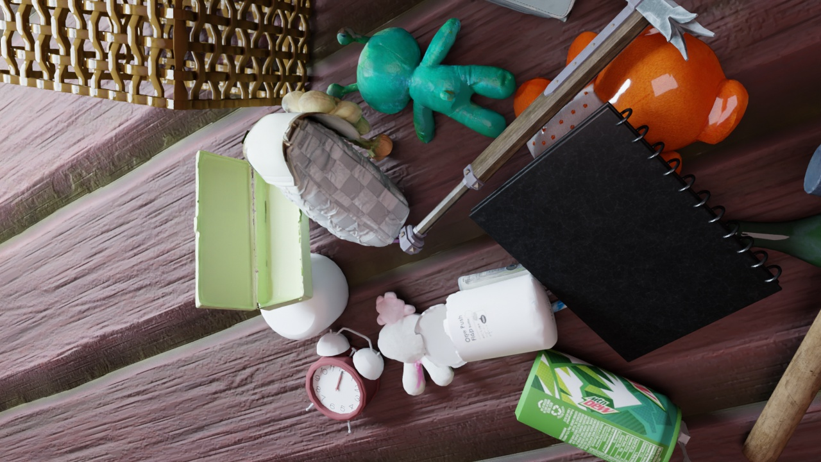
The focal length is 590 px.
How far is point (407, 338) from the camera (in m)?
0.66
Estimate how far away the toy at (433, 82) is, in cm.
58.9
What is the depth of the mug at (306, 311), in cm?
70.0
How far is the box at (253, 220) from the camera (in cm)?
66.1
